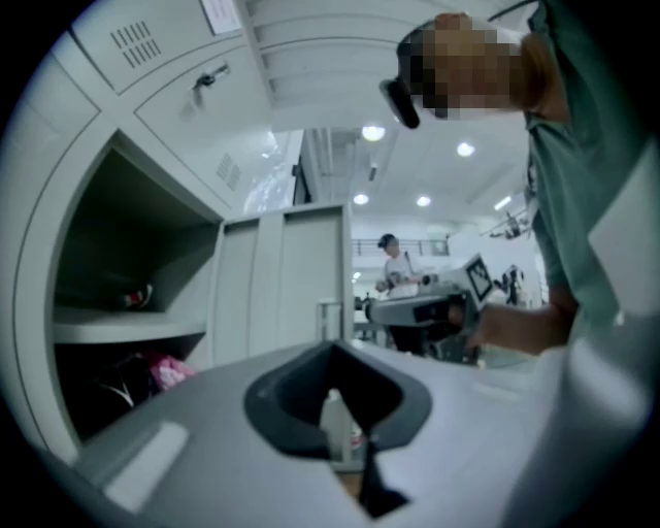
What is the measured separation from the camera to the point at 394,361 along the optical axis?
67 millimetres

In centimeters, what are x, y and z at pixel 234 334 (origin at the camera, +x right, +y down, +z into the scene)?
(-14.5, 10.7, 20.1)

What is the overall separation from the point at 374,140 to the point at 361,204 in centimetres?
311.7

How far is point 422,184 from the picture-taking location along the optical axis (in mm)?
5031

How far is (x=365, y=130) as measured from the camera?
10.108 ft

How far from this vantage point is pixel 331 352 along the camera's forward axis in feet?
0.318

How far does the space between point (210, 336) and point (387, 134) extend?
4.996m

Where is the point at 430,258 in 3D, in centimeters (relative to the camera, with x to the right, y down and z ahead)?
(464.0, -23.9, 652.7)

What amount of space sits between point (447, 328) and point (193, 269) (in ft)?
1.571

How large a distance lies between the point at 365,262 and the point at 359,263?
27.6 cm

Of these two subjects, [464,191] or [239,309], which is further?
[464,191]

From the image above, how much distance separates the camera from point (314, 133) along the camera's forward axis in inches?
126.14

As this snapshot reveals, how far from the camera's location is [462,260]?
5.849 metres

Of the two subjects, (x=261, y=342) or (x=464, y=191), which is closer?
(x=261, y=342)

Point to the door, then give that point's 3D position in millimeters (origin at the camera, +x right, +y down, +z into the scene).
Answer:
[284, 278], at (-65, 22, 210)

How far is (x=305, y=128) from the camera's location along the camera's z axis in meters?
1.105

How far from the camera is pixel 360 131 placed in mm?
3261

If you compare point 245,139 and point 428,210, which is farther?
point 428,210

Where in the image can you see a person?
(397, 262)
